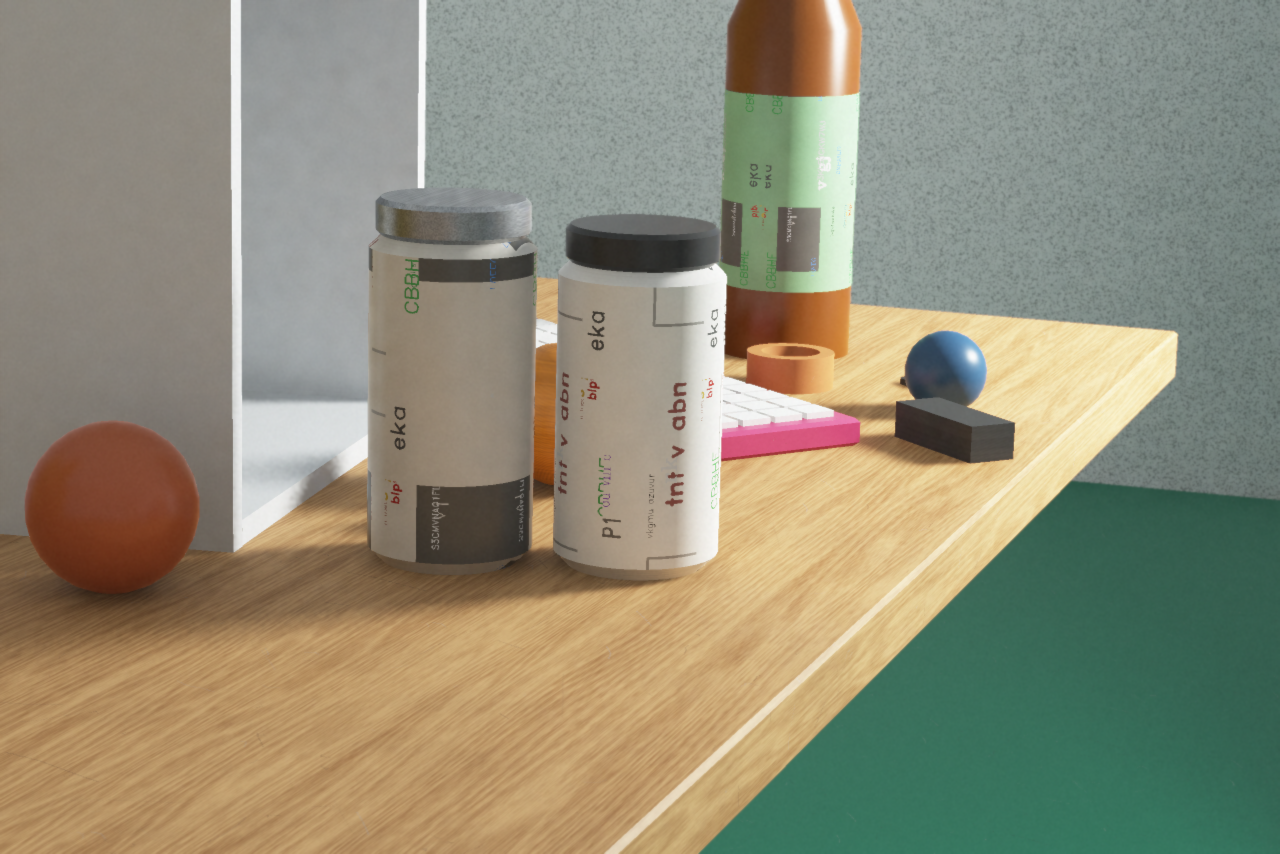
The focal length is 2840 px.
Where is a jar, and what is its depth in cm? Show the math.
Position in the image: (451, 380)
Edge pixels: (451, 574), (453, 188)
Apparent size = √((453 - 451)² + (574 - 188)²) = 386 px
Real size ≈ 15.4 cm
Depth = focal length · real size / apparent size = 2840 · 15.4 / 386 = 113.3 cm
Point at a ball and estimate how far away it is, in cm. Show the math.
Position in the image: (111, 507)
Edge pixels: (25, 507), (199, 507)
Apparent size = 199 - 25 = 174 px
Real size ≈ 6.5 cm
Depth = focal length · real size / apparent size = 2840 · 6.5 / 174 = 106.1 cm
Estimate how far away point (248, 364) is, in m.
1.432
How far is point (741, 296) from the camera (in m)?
1.608
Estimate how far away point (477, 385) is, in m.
1.120
